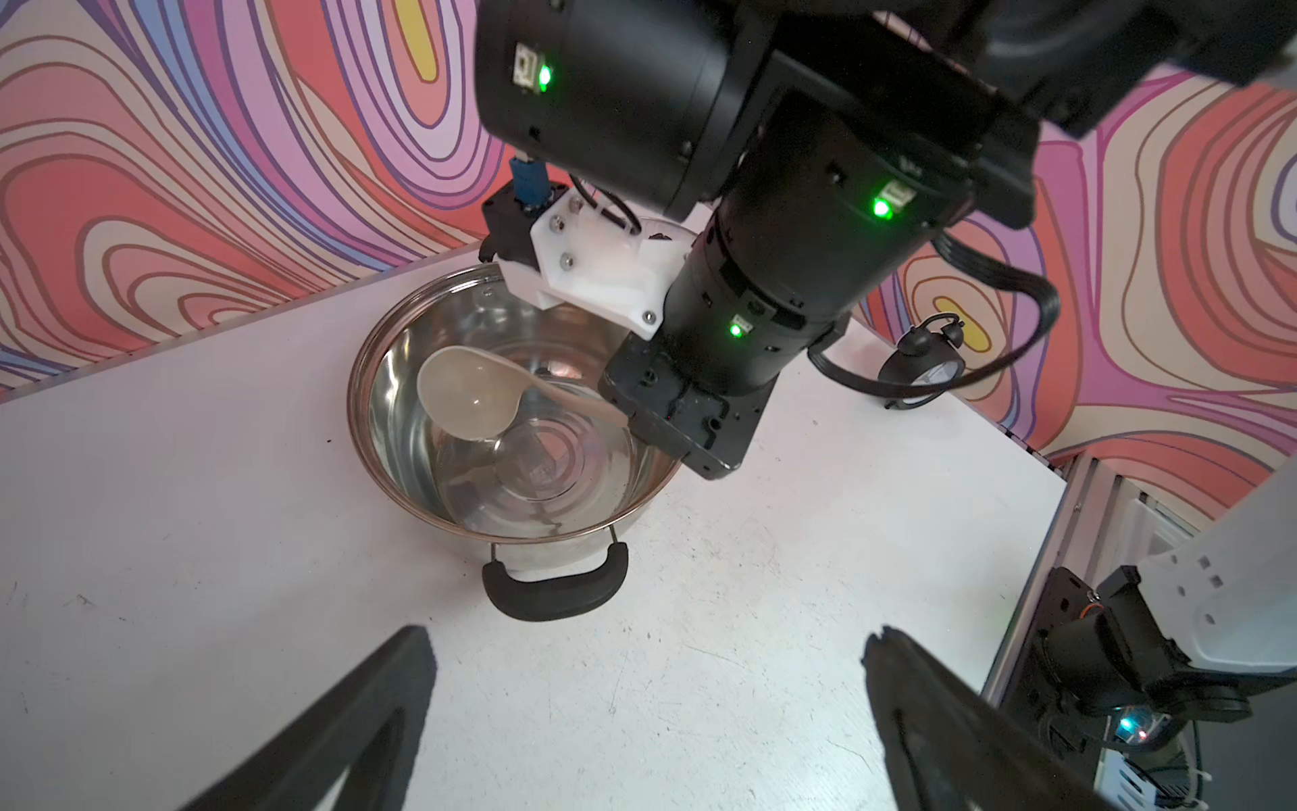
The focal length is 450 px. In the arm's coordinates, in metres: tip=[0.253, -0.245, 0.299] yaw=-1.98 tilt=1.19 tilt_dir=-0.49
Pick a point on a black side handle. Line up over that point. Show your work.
Black side handle: at (554, 597)
Where the gripper would land: (575, 767)
Offset right in the image ~ -0.026 m
Offset up in the image ~ 0.064 m
Image right, in the arm's axes = (cos(yaw), sin(yaw)) = (cos(-1.98), sin(-1.98)) = (-0.398, -0.917)
Image up, in the arm's axes = (-sin(yaw), cos(yaw)) = (0.917, -0.398)
Move = offset right * image right + offset up * image up = -0.026 * (-0.398, -0.917) + 0.064 * (0.917, -0.398) = (0.069, -0.002) m
Goal = tip + move = (0.253, -0.245) + (0.069, -0.002) = (0.322, -0.247) m
Distance to move = sqrt(0.069**2 + (-0.002)**2) = 0.069 m
Lined up to begin with (within 0.02 m)? 0.069 >= 0.02, so no
